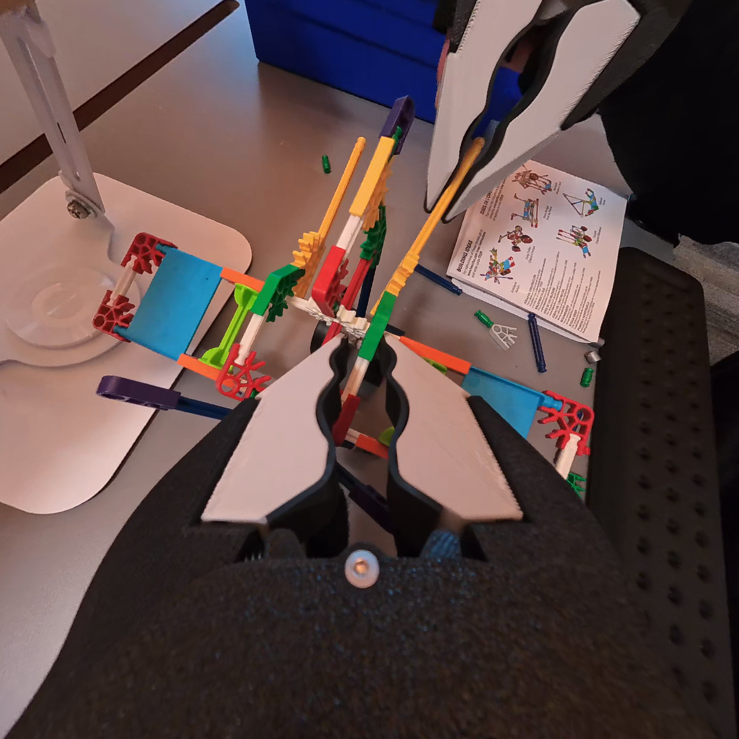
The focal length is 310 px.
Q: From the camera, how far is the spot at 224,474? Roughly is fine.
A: The distance between the lens and the spot at 224,474 is 3 in.
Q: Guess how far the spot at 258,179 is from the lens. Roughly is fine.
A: The spot at 258,179 lies at roughly 11 in from the camera.
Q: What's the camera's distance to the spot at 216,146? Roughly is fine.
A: The camera sees the spot at 216,146 at a depth of 11 in.
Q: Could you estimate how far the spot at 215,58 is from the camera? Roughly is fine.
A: The depth of the spot at 215,58 is 13 in.
